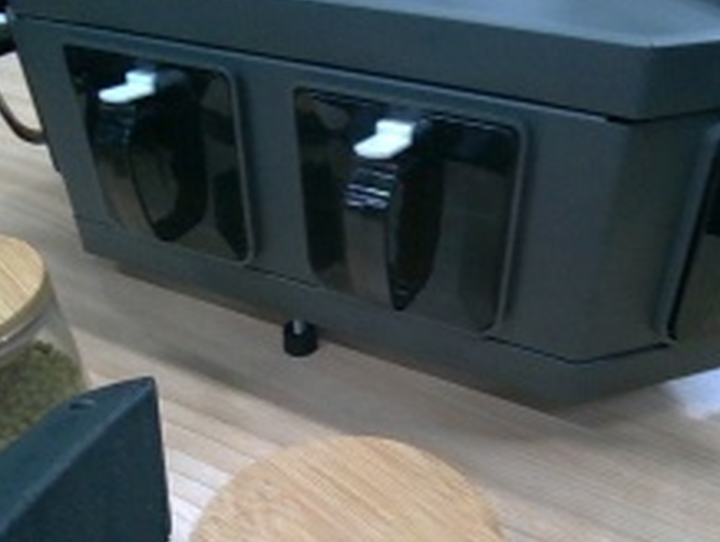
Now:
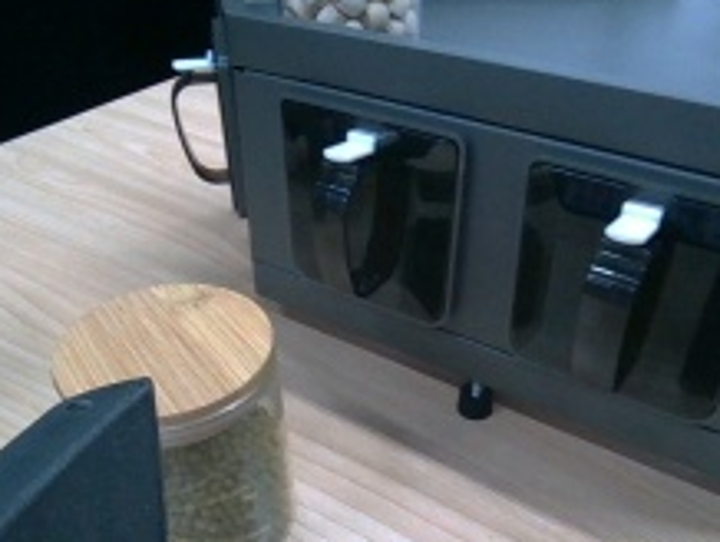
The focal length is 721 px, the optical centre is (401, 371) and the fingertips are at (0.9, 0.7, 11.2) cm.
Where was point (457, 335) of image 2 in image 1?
[265, 272]
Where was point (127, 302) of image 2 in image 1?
out of view
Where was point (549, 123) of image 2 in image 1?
[303, 49]
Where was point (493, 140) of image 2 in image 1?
[258, 70]
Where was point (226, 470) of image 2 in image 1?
[21, 415]
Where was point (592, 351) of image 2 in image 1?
[364, 269]
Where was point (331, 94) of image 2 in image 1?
[108, 36]
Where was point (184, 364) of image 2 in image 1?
out of view
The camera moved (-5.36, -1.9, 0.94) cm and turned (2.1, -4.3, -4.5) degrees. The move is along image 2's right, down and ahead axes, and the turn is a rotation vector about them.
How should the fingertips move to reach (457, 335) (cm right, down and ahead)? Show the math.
In image 1: (265, 272)
Lens distortion: small
Corrected for the turn = (265, 272) rotated by (-2.1, 4.3, 4.5) degrees = (328, 292)
Parallax in x = 328 - 457 = -129 px
Pixels from centre = 328 - 401 = -73 px
Depth = (focal length * move right - pixels from centre * move ahead) / parallax = (721 * (-5.36) - (-73) * 0.94) / (-129) = (-3864.56 - (-68.62)) / (-129) = -3795.94 / (-129) = 29.4 cm
Right of the camera = (x - centre x) * depth / focal length = (457 - 401) * 29.4 / 721 = 2.3 cm
Down from the camera = (y - centre y) * depth / focal length = (335 - 371) * 29.4 / 721 = -1.5 cm
From the fingertips = (right, down, depth) - fingertips = (2.3, -1.5, 29.4) - (0.9, 0.7, 11.2) = (1.4, -2.2, 18.2) cm
Between the fingers? no
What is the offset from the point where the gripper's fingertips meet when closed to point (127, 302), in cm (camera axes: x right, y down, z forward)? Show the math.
In image 1: out of view, so can't triangulate
Estimated depth ≈ 23.9 cm
Right of the camera = (x - centre x) * depth / focal length = (127 - 401) * 23.9 / 721 = -9.1 cm
Down from the camera = (y - centre y) * depth / focal length = (302 - 371) * 23.9 / 721 = -2.3 cm
From the fingertips = (right, down, depth) - fingertips = (-9.1, -2.3, 23.9) - (0.9, 0.7, 11.2) = (-10.0, -3.0, 12.7) cm
Between the fingers? no
